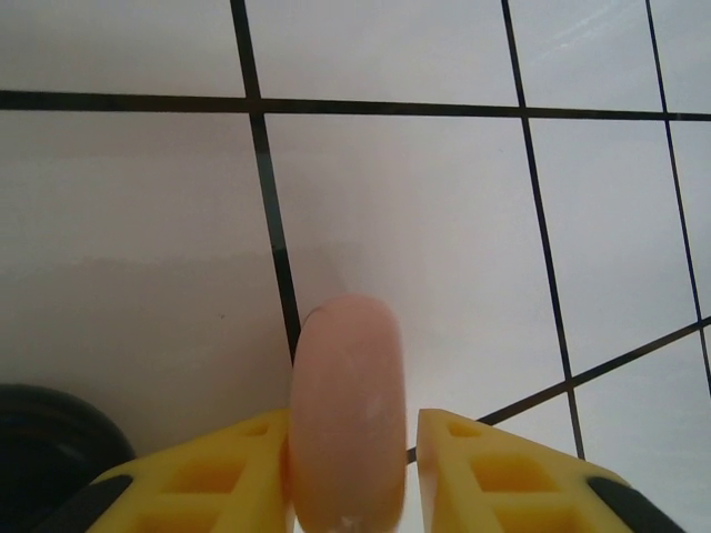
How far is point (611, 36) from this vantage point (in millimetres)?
189

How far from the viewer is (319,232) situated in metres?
0.116

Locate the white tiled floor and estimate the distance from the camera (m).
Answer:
(122, 244), 0.094 m

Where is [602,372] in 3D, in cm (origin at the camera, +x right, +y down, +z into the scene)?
(9.7, 4.0, 16.9)

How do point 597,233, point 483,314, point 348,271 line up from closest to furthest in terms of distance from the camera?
point 348,271 < point 483,314 < point 597,233

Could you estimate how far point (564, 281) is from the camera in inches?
6.37

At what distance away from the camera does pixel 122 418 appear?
0.091 metres

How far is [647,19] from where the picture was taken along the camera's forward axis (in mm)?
204

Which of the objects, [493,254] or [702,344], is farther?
[702,344]

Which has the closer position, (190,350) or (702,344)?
(190,350)

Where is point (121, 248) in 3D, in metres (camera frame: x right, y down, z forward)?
(-0.050, -0.004, 0.094)

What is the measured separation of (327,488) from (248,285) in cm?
5.2

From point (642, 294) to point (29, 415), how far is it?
0.691 feet

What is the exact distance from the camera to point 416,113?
0.441 ft

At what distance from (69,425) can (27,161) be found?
0.173 ft

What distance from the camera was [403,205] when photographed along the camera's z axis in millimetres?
130

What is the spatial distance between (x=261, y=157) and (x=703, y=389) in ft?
0.740

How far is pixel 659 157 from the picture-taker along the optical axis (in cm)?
20.0
